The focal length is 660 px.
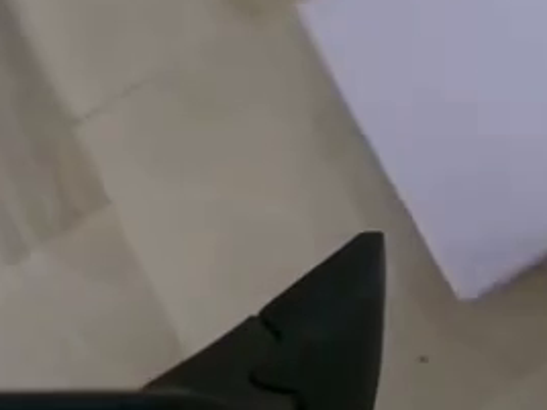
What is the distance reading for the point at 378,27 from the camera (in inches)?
5.58

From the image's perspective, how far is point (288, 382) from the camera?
2.49 inches

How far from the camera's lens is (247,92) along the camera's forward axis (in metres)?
0.15

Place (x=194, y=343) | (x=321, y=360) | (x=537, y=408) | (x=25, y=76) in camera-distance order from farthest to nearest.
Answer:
(x=25, y=76)
(x=194, y=343)
(x=537, y=408)
(x=321, y=360)

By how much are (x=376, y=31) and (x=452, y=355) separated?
0.07 metres

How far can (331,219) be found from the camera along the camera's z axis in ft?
0.46

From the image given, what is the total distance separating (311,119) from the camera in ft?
0.47

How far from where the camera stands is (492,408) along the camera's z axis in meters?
0.13

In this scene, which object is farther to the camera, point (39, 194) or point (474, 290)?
point (39, 194)

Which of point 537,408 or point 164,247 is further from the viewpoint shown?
point 164,247

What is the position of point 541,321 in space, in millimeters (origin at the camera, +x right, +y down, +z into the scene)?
(53, 23, 125)

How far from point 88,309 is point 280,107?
6.0 cm

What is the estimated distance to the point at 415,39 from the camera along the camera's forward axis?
0.455ft

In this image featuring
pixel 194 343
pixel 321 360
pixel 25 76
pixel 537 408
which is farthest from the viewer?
pixel 25 76

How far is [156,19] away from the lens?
6.31 inches

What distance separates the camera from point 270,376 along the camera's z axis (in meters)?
0.07

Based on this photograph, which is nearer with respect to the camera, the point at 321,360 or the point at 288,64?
the point at 321,360

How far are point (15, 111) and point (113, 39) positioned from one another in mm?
28

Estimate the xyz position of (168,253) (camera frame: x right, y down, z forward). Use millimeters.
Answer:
(-22, 10, 152)

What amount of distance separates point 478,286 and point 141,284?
2.84 inches

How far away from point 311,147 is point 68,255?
0.06m

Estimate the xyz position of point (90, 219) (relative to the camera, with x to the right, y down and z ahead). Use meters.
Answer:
(-0.039, 0.003, 0.159)
